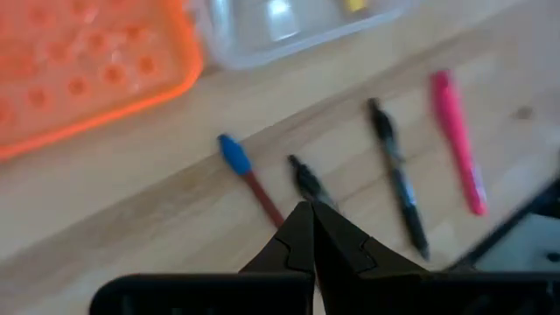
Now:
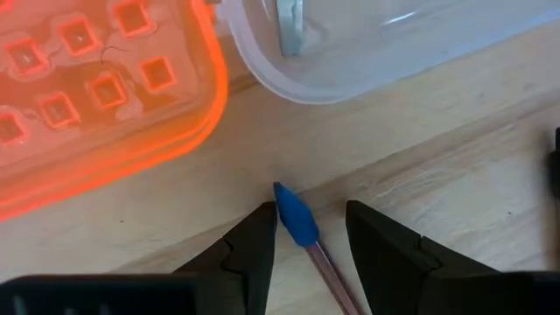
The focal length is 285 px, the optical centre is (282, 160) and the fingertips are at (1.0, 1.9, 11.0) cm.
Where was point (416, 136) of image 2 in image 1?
[301, 103]
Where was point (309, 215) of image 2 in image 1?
[244, 154]
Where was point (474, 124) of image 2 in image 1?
[330, 99]
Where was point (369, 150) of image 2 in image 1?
[276, 113]
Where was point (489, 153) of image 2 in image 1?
[341, 116]
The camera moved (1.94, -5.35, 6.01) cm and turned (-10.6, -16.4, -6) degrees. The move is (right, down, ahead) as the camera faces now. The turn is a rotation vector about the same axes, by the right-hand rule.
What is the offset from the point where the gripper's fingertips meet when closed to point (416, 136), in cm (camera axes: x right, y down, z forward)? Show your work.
Same point in image 1: (301, 103)
Lens distortion: small
Corrected for the turn = (301, 103) rotated by (10.6, 16.4, 6) degrees = (401, 46)
Shift in y = 46 - 136 = -90 px
Pixels from centre = 46 - 160 = -114 px
Depth = (focal length · move down - pixels from centre · move ahead) / shift = (285 · (-5.35) - (-114) · 6.01) / (-90) = (-1524.75 - (-685.14)) / (-90) = -839.61 / (-90) = 9.3 cm
Right of the camera = (x - centre x) · depth / focal length = (416 - 282) · 9.3 / 285 = 4.4 cm
Down from the camera = (y - centre y) · depth / focal length = (136 - 160) · 9.3 / 285 = -0.8 cm
From the fingertips = (right, down, depth) - fingertips = (4.4, -0.8, 9.3) - (1.0, 1.9, 11.0) = (3.4, -2.7, -1.7) cm
Between the fingers? no
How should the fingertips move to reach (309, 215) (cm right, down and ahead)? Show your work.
Same point in image 1: (244, 154)
Lens distortion: small
Corrected for the turn = (244, 154) rotated by (10.6, 16.4, 6) degrees = (330, 100)
Shift in y = 100 - 215 = -115 px
Pixels from centre = 100 - 160 = -60 px
Depth = (focal length · move down - pixels from centre · move ahead) / shift = (285 · (-5.35) - (-60) · 6.01) / (-115) = (-1524.75 - (-360.6)) / (-115) = -1164.15 / (-115) = 10.1 cm
Right of the camera = (x - centre x) · depth / focal length = (309 - 282) · 10.1 / 285 = 1.0 cm
Down from the camera = (y - centre y) · depth / focal length = (215 - 160) · 10.1 / 285 = 1.9 cm
From the fingertips = (right, down, depth) - fingertips = (1.0, 1.9, 10.1) - (1.0, 1.9, 11.0) = (0.0, 0.0, -0.9) cm
Between the fingers? yes
